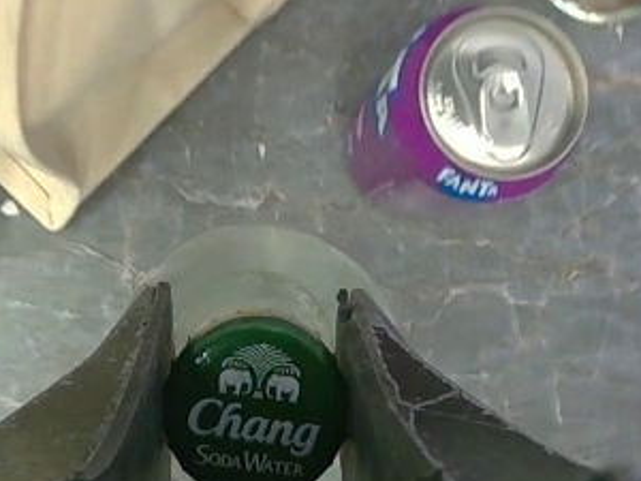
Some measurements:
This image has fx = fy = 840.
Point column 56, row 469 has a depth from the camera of 7 cm.
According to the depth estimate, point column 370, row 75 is 37 cm from the camera.
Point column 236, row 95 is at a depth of 36 cm.
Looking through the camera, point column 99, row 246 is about 35 cm away.
